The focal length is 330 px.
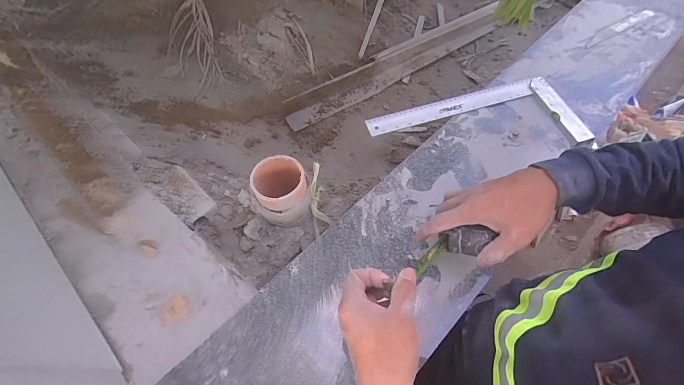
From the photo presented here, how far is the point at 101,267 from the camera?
498 mm

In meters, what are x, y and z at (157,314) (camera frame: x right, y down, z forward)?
(-0.254, 0.168, 0.470)

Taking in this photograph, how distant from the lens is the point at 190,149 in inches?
28.01

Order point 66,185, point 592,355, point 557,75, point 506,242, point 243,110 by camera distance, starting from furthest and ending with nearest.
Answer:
point 243,110 > point 557,75 > point 66,185 > point 506,242 > point 592,355

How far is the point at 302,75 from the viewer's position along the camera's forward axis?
77.0cm

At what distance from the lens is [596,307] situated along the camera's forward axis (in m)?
0.262

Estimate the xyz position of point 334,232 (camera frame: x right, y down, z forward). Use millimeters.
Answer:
(-10, 58, 490)

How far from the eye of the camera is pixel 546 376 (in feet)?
0.807

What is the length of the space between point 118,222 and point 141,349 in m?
0.206

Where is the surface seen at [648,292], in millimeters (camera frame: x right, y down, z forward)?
(223, 73, 236)

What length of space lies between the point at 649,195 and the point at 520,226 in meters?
0.142

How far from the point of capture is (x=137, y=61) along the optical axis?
875 mm

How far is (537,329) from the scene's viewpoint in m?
0.288

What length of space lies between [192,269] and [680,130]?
8.899ft

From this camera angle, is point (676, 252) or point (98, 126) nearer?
point (676, 252)

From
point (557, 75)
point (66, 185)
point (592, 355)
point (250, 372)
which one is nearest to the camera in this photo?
point (592, 355)

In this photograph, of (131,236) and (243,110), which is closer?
(131,236)

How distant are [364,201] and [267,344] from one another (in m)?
0.236

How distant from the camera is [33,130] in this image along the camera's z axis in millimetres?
635

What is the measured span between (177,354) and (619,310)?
0.482 meters

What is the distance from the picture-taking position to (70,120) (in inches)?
25.31

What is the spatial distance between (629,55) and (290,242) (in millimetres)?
806

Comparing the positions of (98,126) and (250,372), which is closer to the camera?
(250,372)
